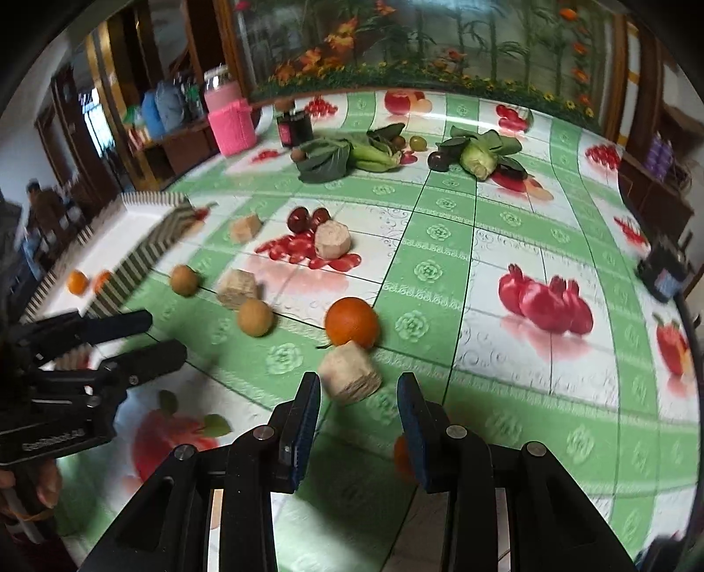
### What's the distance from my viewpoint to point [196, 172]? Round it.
40 cm

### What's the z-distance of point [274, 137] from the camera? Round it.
46 cm

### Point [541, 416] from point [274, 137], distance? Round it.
60 cm

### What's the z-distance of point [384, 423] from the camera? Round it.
13 cm

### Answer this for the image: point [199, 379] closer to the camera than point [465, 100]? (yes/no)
Yes

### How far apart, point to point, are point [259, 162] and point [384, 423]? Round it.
41 cm

